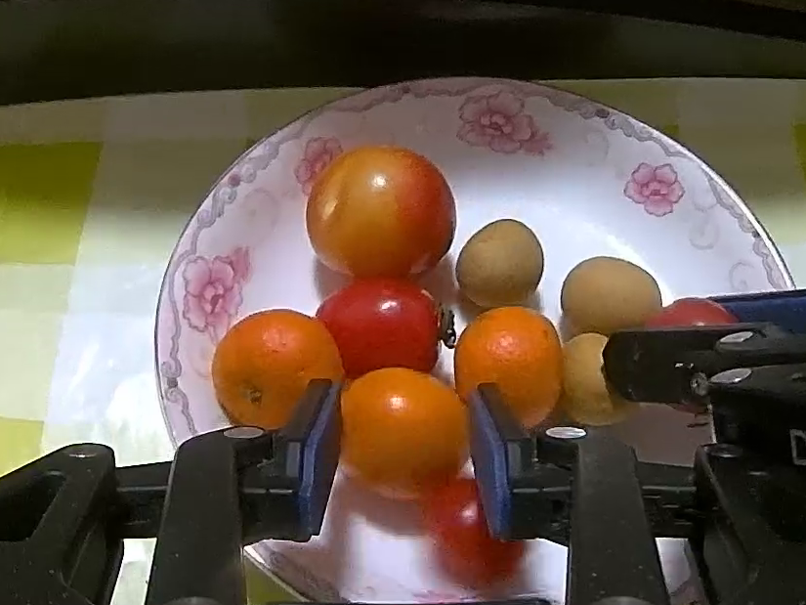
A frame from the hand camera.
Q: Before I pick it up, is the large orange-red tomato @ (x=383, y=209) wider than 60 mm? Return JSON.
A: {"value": false}
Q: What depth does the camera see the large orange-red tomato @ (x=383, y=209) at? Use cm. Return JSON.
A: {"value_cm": 20.1}
